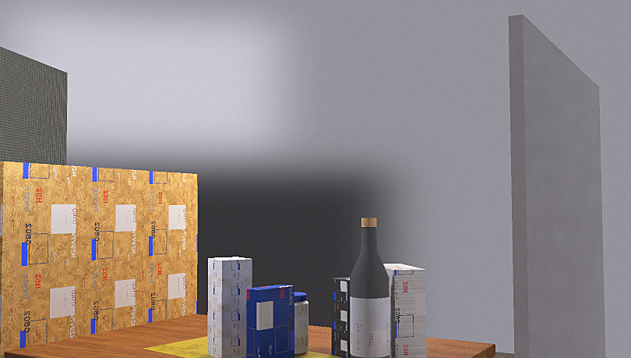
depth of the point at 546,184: 1.0 meters.
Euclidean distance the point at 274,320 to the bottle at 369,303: 0.2 meters.
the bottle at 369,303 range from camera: 1.3 meters.
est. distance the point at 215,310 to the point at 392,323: 0.4 meters.
